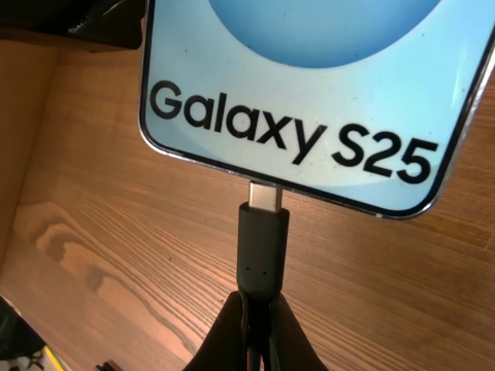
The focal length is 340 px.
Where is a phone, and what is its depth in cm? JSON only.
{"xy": [312, 94], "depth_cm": 6.7}
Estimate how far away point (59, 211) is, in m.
0.63
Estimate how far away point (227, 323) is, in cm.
7.2
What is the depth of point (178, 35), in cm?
7.3
